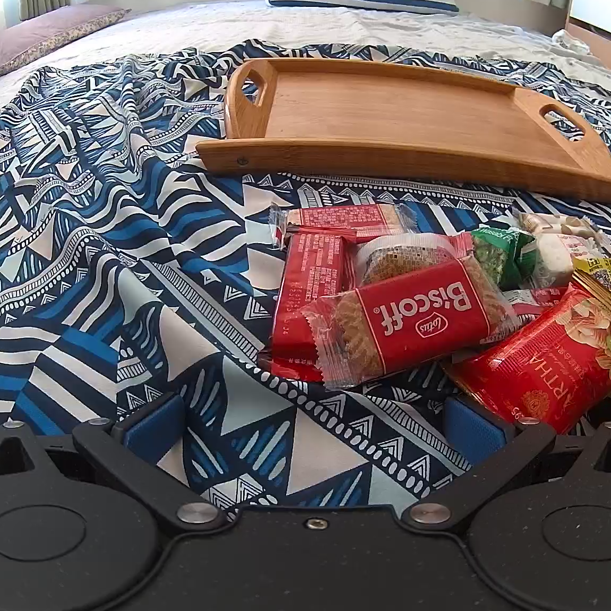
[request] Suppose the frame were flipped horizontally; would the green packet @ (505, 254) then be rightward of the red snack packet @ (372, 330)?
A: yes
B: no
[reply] B
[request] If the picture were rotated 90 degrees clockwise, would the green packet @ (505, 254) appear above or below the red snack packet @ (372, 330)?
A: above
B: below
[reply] B
